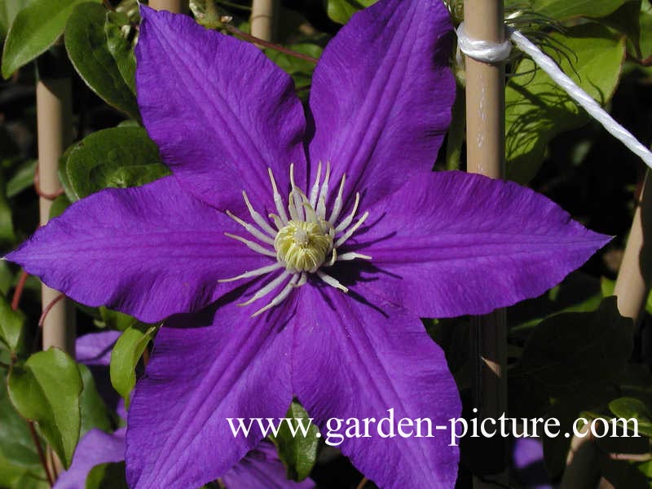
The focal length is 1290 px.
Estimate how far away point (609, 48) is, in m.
0.359
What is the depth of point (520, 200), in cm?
30.8
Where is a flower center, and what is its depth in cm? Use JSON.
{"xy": [299, 238], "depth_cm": 31.4}
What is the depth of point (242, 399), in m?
0.316
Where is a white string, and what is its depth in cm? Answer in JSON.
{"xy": [482, 48], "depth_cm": 30.6}
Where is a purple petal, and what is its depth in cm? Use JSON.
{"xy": [138, 250], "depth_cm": 31.6}
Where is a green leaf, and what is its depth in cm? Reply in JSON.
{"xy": [552, 101], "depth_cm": 35.9}
